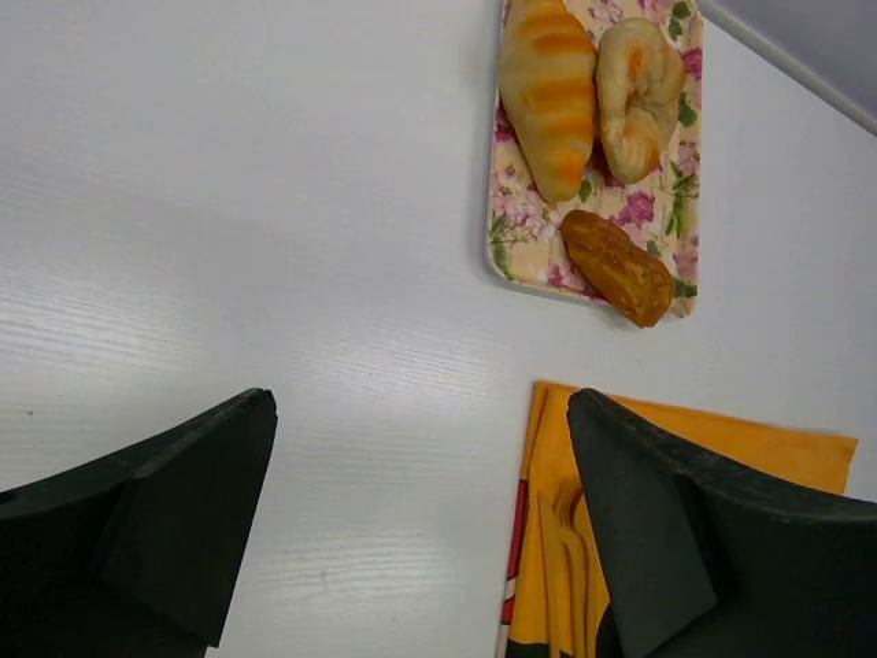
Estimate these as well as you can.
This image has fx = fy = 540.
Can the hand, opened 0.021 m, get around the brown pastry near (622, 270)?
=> no
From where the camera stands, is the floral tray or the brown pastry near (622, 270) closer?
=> brown pastry
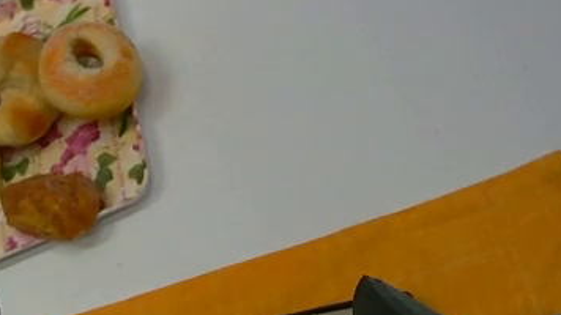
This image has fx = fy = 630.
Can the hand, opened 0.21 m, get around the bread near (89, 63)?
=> yes
